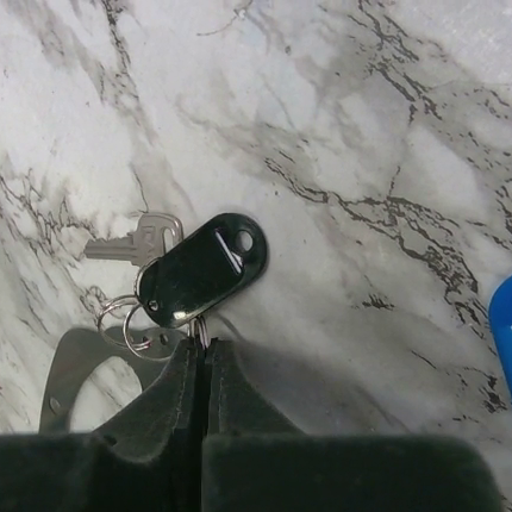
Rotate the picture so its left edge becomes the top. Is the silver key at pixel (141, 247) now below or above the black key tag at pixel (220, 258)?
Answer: above
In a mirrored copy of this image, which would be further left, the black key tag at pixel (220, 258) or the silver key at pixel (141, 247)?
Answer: the black key tag
